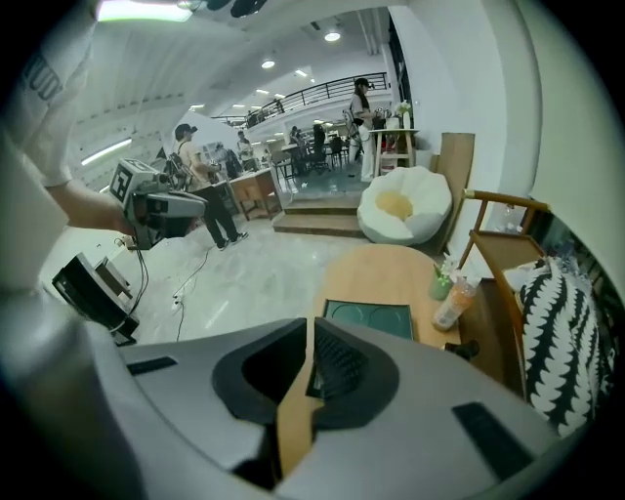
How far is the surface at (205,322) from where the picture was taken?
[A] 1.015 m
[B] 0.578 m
A
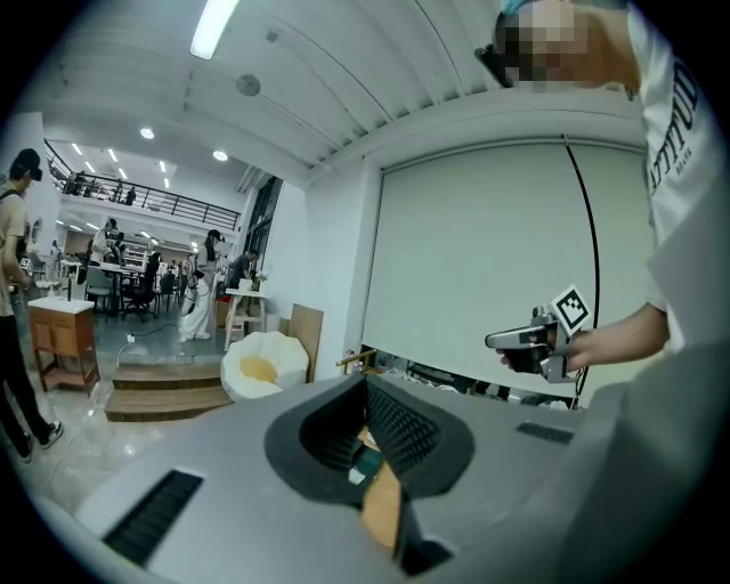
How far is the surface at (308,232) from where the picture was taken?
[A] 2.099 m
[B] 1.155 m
A
